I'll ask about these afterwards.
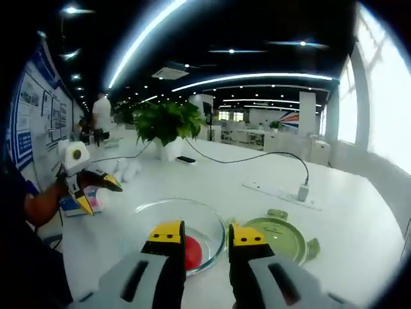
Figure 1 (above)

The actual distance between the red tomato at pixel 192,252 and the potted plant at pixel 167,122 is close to 532 mm.
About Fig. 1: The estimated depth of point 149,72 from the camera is 3660 mm.
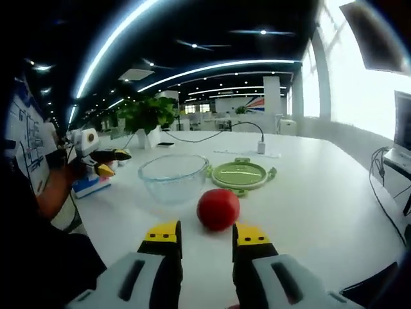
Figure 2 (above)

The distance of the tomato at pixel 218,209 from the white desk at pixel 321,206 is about 218 mm.
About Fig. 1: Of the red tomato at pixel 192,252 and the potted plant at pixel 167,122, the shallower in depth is the red tomato.
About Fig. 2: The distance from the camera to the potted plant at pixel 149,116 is 651 mm.
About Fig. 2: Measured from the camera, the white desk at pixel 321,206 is 201 mm away.
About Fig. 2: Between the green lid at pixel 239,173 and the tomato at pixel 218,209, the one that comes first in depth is the tomato.
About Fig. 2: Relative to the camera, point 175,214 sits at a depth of 235 mm.
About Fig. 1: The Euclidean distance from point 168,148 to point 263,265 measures 671 mm.
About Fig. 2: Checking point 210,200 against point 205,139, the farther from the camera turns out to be point 205,139.
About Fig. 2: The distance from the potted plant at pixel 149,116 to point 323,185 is 801 mm.
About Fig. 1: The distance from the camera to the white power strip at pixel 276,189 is 433 mm.
